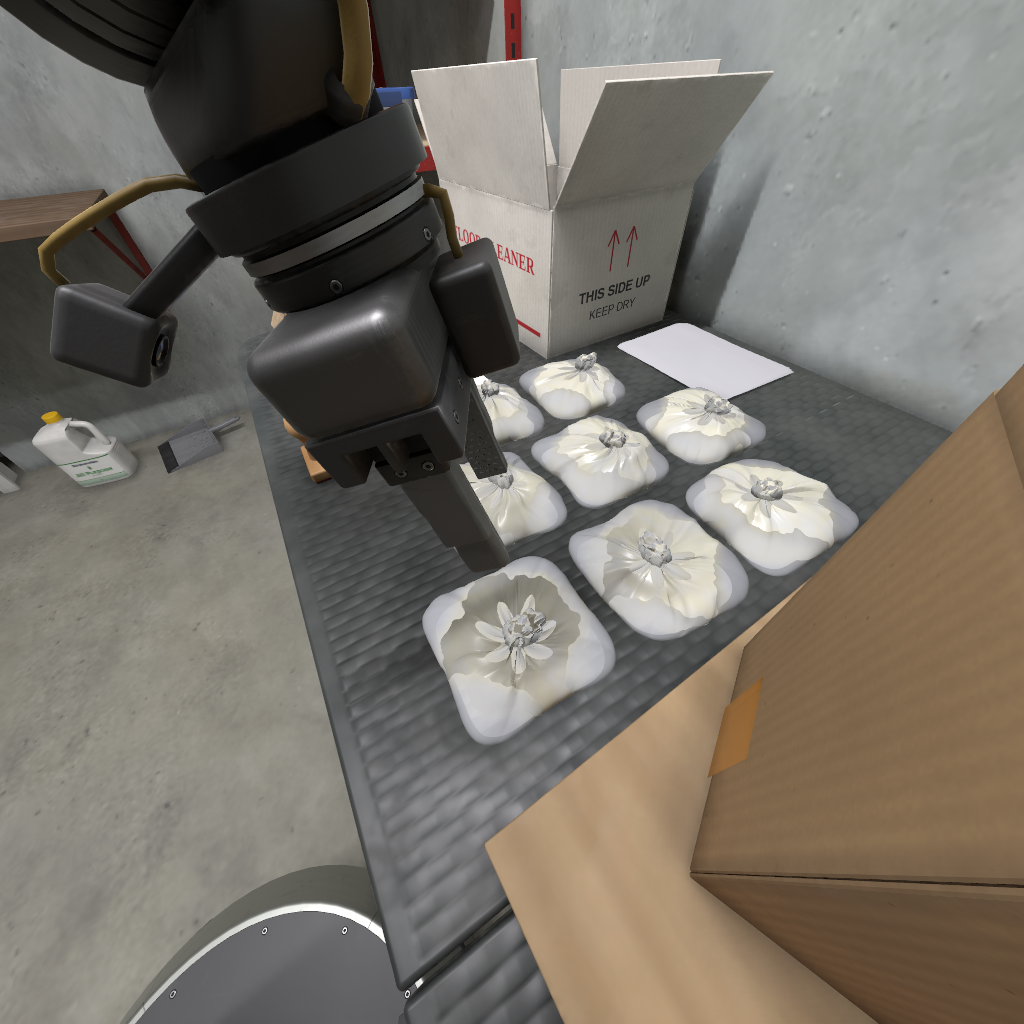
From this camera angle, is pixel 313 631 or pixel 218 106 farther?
pixel 313 631

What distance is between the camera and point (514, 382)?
59.1 centimetres

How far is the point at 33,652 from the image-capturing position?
1.103 metres

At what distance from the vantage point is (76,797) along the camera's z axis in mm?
870

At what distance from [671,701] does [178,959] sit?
808mm

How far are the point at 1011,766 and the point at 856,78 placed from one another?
27.92 inches

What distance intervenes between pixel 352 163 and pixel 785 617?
0.942ft

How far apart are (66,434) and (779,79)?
217.5cm

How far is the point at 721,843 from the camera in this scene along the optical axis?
188mm

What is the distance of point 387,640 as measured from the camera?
32.4 centimetres

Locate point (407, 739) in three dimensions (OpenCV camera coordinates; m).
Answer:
(-0.073, 0.159, 0.274)

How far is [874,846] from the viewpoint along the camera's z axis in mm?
102

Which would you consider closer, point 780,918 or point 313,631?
point 780,918

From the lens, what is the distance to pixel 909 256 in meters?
0.460

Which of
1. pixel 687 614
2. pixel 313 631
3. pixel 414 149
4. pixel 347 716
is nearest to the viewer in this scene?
pixel 414 149

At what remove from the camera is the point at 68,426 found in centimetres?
143.7

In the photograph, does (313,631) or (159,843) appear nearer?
(313,631)

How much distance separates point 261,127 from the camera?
87 mm

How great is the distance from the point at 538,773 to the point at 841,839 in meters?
0.181

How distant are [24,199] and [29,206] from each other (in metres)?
0.168

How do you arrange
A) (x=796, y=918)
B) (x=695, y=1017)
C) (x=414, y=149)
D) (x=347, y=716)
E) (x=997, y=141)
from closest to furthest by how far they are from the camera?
(x=414, y=149)
(x=796, y=918)
(x=695, y=1017)
(x=347, y=716)
(x=997, y=141)

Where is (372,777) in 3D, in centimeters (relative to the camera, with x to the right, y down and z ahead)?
(-9.3, 17.6, 26.0)

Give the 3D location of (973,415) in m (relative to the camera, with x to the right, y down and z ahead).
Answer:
(0.165, -0.035, 0.140)
